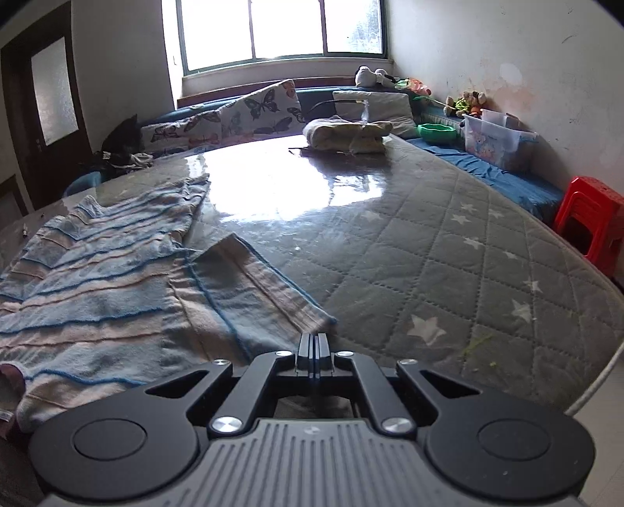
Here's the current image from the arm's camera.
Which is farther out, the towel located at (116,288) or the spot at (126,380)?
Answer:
The towel located at (116,288).
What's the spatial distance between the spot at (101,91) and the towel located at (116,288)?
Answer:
Around 2.33m.
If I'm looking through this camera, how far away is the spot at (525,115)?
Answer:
Around 1.20m.
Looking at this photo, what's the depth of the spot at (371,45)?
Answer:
Around 2.34m.
